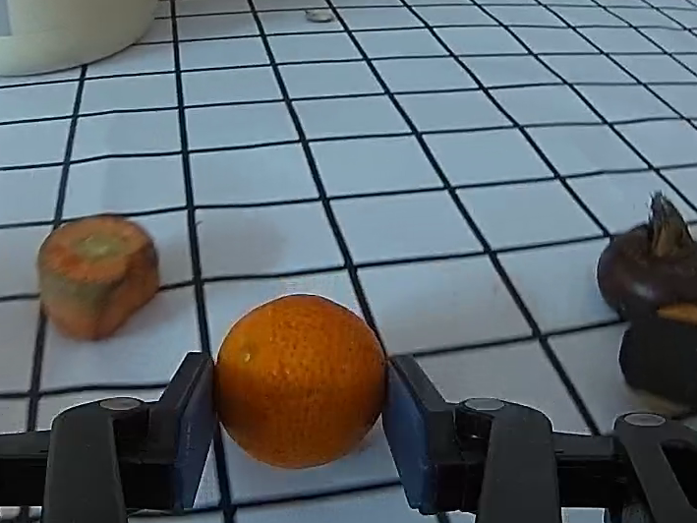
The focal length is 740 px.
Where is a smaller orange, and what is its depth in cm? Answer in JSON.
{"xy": [299, 371], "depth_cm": 12.9}
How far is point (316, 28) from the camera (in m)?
0.391
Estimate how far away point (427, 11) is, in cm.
41.8
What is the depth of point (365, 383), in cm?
13.2
